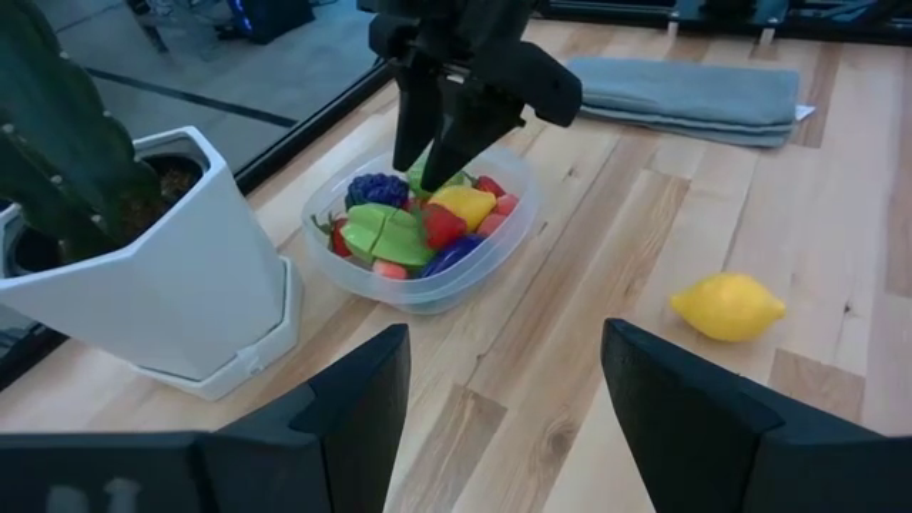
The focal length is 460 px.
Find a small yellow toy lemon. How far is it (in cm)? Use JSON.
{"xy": [730, 307], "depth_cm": 28.1}
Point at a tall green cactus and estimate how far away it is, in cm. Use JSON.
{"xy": [74, 175], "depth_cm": 23.2}
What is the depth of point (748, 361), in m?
0.288
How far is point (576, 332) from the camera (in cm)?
32.1
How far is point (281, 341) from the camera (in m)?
0.337
